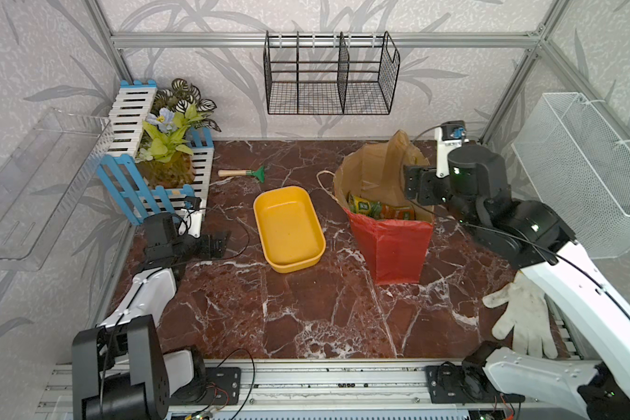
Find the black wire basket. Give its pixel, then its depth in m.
(303, 73), 1.076 m
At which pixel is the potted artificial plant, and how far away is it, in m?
(168, 159), 0.923 m
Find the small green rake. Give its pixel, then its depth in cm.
(260, 174), 116.1 cm
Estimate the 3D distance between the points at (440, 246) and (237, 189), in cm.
63.2
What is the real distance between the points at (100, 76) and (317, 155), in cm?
68.7
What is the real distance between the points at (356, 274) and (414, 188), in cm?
39.8
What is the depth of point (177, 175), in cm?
106.8
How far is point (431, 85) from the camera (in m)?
1.116
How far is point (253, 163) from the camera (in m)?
1.175
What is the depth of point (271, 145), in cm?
123.1
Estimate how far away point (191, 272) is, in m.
0.925
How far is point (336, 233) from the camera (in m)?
1.002
